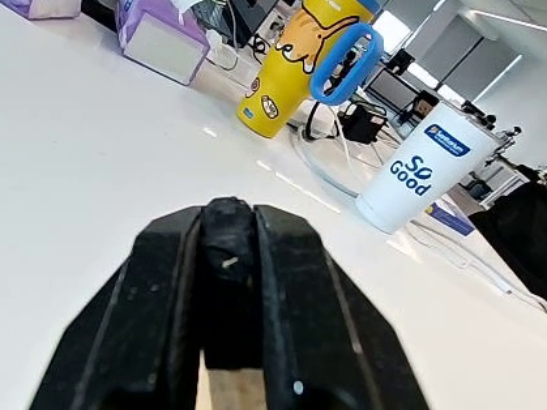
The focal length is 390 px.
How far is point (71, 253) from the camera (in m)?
0.208
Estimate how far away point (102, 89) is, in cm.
37.7
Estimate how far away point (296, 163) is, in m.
0.541
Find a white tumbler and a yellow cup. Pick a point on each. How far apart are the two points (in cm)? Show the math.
White tumbler: at (449, 142), depth ≈ 46.4 cm
Yellow cup: at (316, 38), depth ≈ 47.9 cm
Difference across the image ≈ 19.9 cm
Depth difference = 47.9 - 46.4 = 1.5 cm
Straight-line distance = √(difference across the image² + depth difference²) = √(19.9² + 1.5²) = 20.0 cm
